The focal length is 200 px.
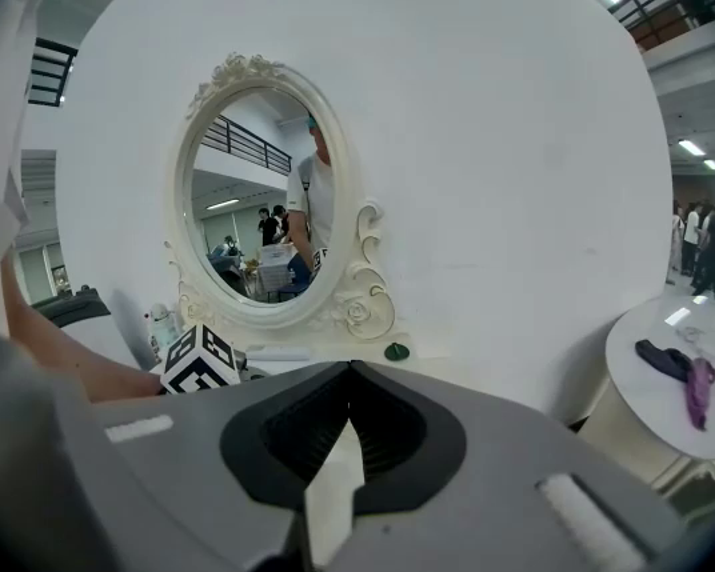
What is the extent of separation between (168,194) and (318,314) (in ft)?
1.78

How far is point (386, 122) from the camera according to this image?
1.115ft

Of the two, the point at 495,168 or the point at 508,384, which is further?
the point at 508,384

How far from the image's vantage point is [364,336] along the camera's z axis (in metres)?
0.48

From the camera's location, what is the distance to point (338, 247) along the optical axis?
410 mm

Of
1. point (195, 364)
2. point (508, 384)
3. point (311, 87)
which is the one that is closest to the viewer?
point (195, 364)

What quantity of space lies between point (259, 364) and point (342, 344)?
207 mm

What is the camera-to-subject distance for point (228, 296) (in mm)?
515

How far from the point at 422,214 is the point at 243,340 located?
582mm

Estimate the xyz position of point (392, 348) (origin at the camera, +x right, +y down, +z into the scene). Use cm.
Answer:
(8.0, 14.3, 45.0)

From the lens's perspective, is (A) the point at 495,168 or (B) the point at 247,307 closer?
(A) the point at 495,168

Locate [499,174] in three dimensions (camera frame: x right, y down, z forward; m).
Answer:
(0.322, -0.243, 0.358)

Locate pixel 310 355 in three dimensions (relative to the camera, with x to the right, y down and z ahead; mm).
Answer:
(-110, 164, 457)

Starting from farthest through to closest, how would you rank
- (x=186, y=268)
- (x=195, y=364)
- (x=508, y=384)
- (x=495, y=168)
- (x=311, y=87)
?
(x=508, y=384) → (x=186, y=268) → (x=495, y=168) → (x=311, y=87) → (x=195, y=364)

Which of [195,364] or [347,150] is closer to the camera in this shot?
[195,364]

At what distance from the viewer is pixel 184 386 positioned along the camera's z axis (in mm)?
157

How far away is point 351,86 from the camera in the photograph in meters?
0.31

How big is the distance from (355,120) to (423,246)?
31.1cm

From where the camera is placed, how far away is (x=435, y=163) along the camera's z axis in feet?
1.20

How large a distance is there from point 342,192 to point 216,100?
43.4 cm

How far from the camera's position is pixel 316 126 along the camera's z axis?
1.115 feet

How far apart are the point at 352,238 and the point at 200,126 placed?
0.53 meters

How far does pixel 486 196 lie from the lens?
1.251 ft
